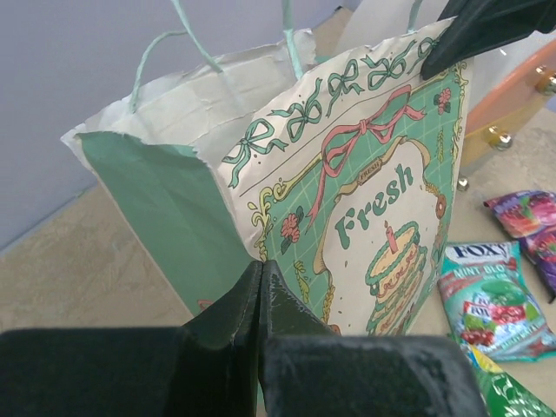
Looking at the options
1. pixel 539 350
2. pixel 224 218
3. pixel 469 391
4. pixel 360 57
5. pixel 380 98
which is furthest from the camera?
pixel 539 350

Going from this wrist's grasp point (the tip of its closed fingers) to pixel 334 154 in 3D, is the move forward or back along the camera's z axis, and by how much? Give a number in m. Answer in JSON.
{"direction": "forward", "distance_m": 0.027}

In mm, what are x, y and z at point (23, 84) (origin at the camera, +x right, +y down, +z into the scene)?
(-235, -115, 302)

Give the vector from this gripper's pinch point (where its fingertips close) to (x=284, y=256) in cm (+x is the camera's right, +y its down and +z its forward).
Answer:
(0.9, -0.3, 1.2)

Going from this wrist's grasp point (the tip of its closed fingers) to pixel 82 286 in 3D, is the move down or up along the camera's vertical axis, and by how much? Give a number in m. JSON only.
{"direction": "down", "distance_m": 0.053}

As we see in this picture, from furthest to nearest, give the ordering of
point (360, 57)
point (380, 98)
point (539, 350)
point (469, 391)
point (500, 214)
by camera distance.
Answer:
point (500, 214)
point (539, 350)
point (380, 98)
point (360, 57)
point (469, 391)

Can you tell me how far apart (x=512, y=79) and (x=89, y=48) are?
39.5 cm

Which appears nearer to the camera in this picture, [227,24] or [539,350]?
[539,350]

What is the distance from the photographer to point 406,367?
0.031 metres

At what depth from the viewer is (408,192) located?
24.0cm

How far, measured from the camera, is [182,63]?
45.8 cm

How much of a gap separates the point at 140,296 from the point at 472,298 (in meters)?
0.367

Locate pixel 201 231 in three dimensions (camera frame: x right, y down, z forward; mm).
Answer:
(-36, 9, 150)

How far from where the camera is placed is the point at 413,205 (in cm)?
24.8

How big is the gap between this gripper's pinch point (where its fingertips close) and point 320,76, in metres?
0.090

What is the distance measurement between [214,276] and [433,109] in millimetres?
180

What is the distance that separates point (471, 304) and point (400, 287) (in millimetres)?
181

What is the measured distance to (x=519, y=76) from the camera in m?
0.276

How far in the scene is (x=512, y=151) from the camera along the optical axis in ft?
1.945

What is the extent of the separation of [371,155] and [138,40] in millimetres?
322

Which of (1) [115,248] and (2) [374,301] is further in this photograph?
(1) [115,248]

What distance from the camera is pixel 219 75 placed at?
9.92 inches

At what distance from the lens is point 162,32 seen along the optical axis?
402 mm

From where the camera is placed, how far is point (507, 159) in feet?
1.898

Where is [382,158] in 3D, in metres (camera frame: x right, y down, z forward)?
(0.063, -0.033, 0.213)

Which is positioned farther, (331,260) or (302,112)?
(331,260)
